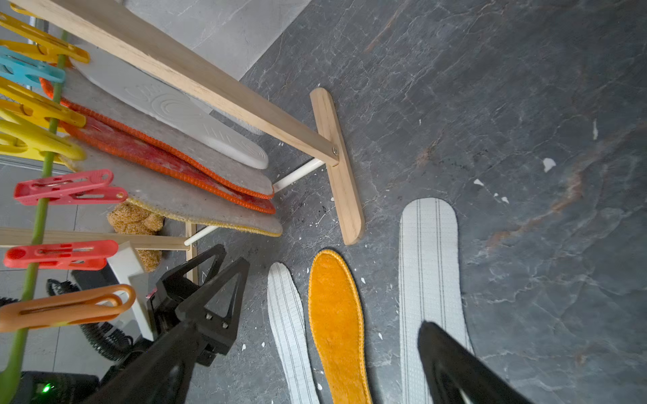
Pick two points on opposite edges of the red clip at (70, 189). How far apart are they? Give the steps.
True span ≈ 2.1 cm
Edges: (70, 174), (71, 204)
Span in pixels = √((71 − 70)² + (204 − 174)²) = 30 px
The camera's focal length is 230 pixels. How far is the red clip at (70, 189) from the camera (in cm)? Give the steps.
Depth = focal length × true span / span in pixels = 230 × 2.1 / 30 = 16.1 cm
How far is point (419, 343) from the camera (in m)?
0.098
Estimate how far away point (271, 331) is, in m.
0.360
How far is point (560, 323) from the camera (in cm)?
17.2
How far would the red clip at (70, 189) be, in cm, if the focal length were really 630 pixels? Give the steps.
Depth = focal length × true span / span in pixels = 630 × 2.1 / 30 = 44.1 cm
